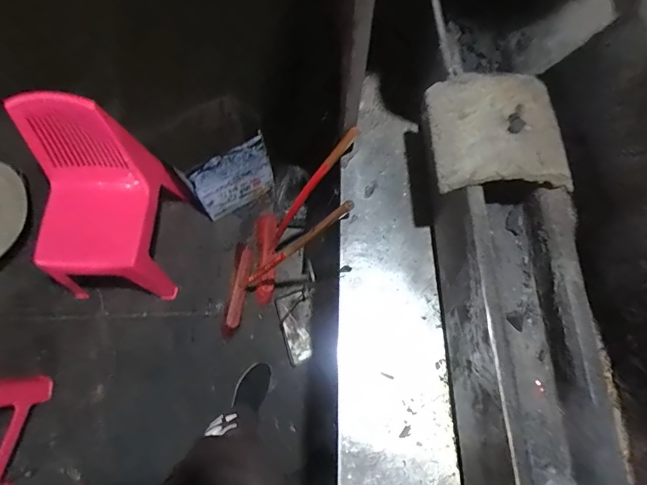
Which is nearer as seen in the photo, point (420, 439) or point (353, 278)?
point (420, 439)

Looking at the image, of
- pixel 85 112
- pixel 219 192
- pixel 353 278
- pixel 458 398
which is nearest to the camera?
pixel 458 398

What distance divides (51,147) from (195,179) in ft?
1.41

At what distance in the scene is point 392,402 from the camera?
28.37 inches

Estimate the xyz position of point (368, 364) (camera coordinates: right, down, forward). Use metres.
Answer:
(0.084, 0.225, 0.747)

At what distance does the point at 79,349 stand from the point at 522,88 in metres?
1.63

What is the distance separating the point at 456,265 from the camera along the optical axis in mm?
691

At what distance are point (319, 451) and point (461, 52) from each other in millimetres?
1264

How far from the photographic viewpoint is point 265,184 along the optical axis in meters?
1.59

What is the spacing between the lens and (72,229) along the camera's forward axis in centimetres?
134.6

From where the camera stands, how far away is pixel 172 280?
1.55 m

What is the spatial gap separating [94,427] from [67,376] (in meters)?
0.21

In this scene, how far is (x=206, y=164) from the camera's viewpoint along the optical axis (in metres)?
1.34

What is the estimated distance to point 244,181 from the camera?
4.903ft

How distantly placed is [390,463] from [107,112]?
1243mm

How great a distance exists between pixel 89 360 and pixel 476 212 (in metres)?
1.49

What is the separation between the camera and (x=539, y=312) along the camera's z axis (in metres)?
0.66

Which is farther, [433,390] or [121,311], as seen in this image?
[121,311]

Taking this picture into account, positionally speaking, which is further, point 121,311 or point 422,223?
point 121,311

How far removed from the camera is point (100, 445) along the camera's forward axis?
1.47 m

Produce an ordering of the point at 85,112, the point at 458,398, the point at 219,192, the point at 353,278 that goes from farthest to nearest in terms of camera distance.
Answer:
the point at 219,192 → the point at 85,112 → the point at 353,278 → the point at 458,398

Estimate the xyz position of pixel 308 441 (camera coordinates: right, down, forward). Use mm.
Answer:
(-53, 683, 1387)

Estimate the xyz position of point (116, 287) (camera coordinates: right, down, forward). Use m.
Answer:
(-0.759, 0.167, 1.486)
